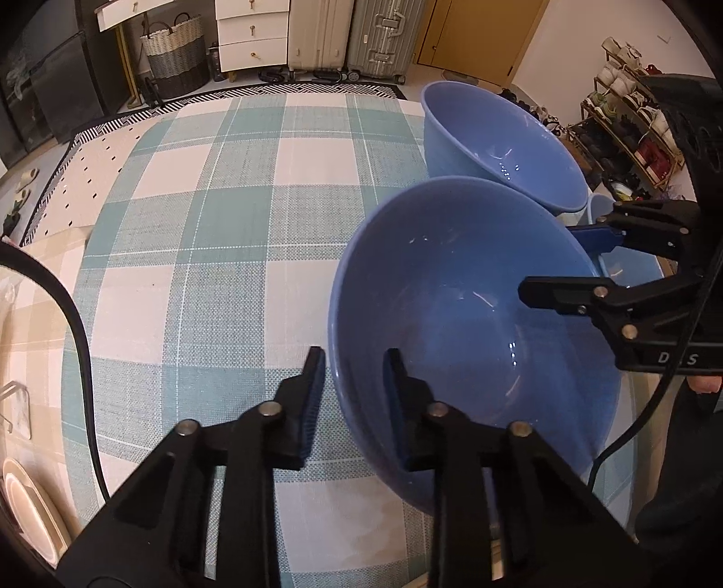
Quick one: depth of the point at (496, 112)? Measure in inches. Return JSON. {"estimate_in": 11.0}
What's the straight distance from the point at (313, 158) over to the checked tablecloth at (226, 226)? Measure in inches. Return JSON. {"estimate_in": 5.5}
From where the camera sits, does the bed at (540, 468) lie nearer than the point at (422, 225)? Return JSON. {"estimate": null}
